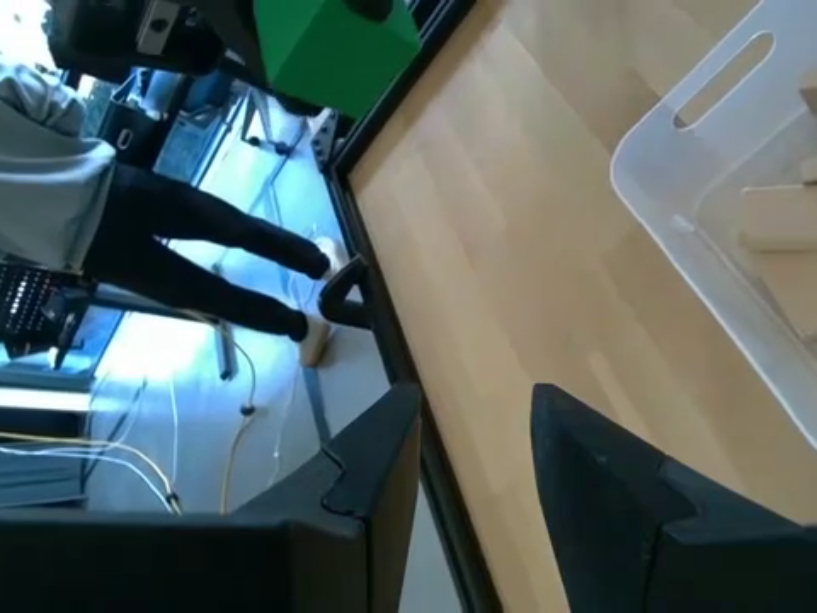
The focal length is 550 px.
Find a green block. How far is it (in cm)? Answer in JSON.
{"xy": [337, 57], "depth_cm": 14.2}
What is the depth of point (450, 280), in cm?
49.5
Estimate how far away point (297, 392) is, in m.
2.349
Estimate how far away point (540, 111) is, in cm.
45.3
